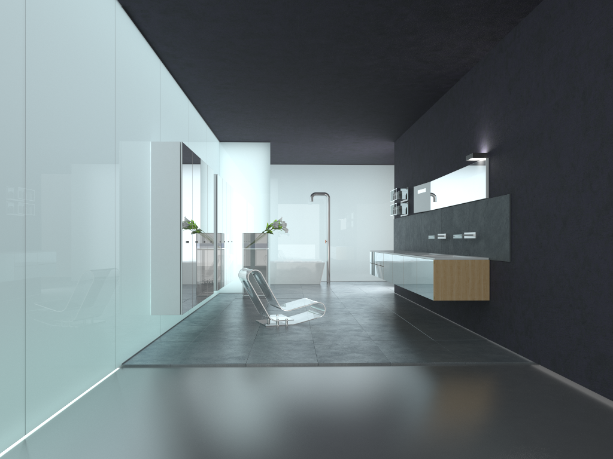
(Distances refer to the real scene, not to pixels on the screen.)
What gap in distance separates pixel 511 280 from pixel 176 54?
203 inches

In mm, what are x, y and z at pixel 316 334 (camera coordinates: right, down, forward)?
(137, 1302, 7345)

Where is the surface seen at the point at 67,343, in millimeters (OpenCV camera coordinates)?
(-1910, 820, 4249)

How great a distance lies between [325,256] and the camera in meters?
17.2

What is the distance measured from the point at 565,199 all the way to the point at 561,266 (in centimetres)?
64

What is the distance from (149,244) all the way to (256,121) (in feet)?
16.5

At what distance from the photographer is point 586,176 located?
184 inches

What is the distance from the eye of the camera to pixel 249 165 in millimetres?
13250

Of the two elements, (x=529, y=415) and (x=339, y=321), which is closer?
(x=529, y=415)

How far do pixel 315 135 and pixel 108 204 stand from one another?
7.93 m

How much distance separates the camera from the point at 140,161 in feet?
20.7

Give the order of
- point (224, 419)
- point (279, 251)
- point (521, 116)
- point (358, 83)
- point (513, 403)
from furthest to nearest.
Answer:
point (279, 251) → point (358, 83) → point (521, 116) → point (513, 403) → point (224, 419)

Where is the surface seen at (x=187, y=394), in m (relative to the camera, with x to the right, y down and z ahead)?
(-1.02, 1.32, 4.56)

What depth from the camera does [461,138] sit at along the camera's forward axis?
807 centimetres

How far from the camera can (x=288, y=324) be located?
8167 mm

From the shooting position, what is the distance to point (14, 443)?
3.46 m

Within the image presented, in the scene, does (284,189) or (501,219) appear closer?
(501,219)

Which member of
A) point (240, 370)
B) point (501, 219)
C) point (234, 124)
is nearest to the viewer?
point (240, 370)

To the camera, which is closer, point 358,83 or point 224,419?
point 224,419

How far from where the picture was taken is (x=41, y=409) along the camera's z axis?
12.4 feet

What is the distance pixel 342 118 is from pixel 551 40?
568cm

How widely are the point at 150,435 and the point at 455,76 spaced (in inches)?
264

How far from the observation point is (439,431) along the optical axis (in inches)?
145
